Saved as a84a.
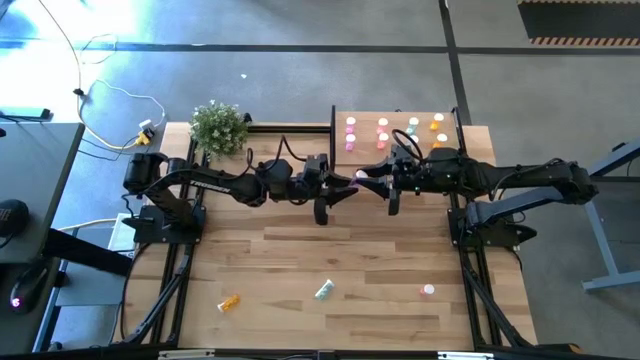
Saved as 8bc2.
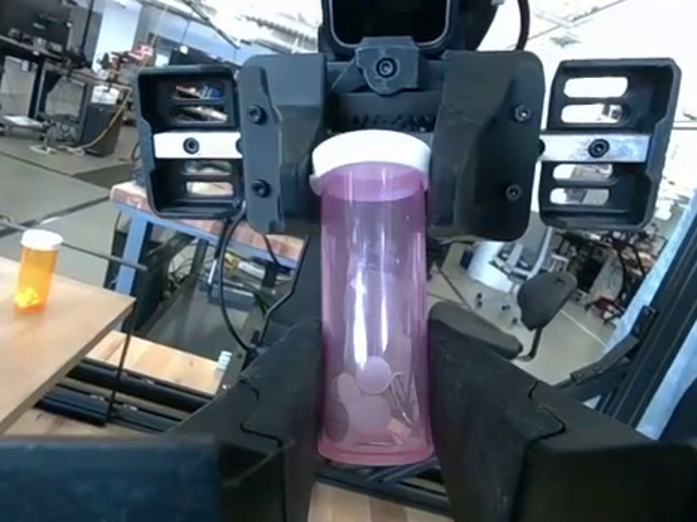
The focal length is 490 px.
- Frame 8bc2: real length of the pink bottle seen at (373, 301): 68 millimeters.
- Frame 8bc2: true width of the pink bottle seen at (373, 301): 22 millimeters.
